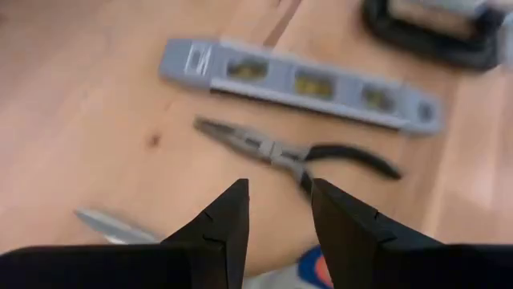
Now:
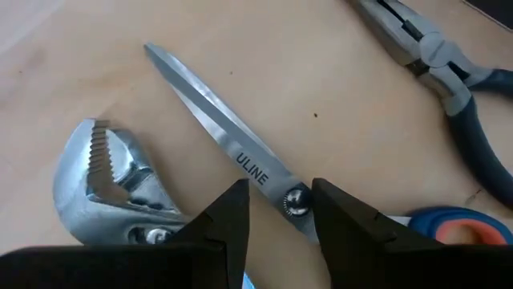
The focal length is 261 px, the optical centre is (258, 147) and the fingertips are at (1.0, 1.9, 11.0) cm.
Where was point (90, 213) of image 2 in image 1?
out of view
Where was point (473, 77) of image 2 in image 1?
[301, 156]
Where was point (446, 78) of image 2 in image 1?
[283, 162]
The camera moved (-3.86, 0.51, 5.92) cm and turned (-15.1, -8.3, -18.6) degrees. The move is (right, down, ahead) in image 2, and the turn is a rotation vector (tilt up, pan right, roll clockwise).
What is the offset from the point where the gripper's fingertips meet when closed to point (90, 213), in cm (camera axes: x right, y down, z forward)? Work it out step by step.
In image 1: out of view, so can't triangulate
Depth ~ 9.8 cm
Right of the camera = (x - centre x) * depth / focal length = (90 - 258) * 9.8 / 261 = -6.3 cm
Down from the camera = (y - centre y) * depth / focal length = (213 - 147) * 9.8 / 261 = 2.5 cm
From the fingertips = (right, down, depth) - fingertips = (-6.3, 2.5, 9.8) - (1.0, 1.9, 11.0) = (-7.3, 0.6, -1.2) cm
Between the fingers? no
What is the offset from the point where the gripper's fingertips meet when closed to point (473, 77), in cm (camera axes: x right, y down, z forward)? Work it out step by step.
In image 1: (301, 156)
Lens distortion: small
Without the rotation = (301, 156) rotated by (15.1, 8.3, 18.6) degrees = (348, 107)
Parallax in x = 348 - 473 = -125 px
Pixels from centre = 348 - 258 = 90 px
Depth = (focal length * move right - pixels from centre * move ahead) / parallax = (261 * (-3.86) - 90 * 5.92) / (-125) = (-1007.46 - 532.8) / (-125) = -1540.26 / (-125) = 12.3 cm
Right of the camera ~ 10.3 cm
Down from the camera ~ -3.3 cm
From the fingertips = (right, down, depth) - fingertips = (10.3, -3.3, 12.3) - (1.0, 1.9, 11.0) = (9.3, -5.2, 1.3) cm
Between the fingers? no
